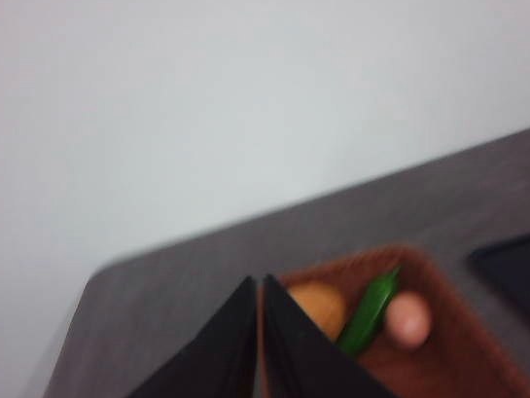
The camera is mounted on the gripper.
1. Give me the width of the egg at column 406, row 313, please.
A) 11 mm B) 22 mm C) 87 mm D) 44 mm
D) 44 mm
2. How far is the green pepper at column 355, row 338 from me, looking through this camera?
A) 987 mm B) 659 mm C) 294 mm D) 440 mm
D) 440 mm
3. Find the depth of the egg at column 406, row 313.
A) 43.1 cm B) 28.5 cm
A) 43.1 cm
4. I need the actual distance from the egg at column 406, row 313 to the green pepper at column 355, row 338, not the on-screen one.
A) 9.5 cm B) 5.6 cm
B) 5.6 cm
